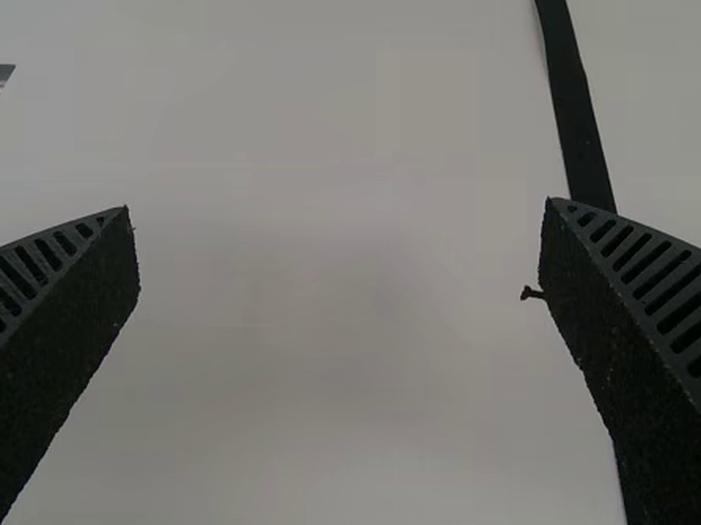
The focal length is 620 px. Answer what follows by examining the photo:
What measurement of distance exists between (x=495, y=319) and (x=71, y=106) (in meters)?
0.283

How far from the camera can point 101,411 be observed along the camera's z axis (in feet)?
0.895

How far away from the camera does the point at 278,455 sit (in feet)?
0.855

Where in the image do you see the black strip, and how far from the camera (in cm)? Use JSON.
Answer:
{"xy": [571, 87], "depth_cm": 38.0}

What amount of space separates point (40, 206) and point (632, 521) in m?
0.322

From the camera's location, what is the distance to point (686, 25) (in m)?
0.414

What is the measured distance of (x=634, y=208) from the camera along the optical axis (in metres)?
0.327

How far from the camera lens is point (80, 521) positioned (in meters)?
0.249

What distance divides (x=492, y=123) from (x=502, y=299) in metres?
0.121

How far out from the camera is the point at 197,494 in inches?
9.96

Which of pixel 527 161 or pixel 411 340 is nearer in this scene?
pixel 411 340

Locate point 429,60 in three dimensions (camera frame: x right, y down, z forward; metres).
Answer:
(0.052, -0.132, 0.396)

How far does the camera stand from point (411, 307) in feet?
0.975

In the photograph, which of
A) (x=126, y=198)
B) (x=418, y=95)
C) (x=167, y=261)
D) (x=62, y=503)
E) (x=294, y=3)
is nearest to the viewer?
(x=62, y=503)

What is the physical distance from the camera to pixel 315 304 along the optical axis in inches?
11.76

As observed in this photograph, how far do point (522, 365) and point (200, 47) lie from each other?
289 millimetres

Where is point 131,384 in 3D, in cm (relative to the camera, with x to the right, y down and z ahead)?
(-9.6, 5.3, 27.9)

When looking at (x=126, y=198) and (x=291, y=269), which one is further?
(x=126, y=198)
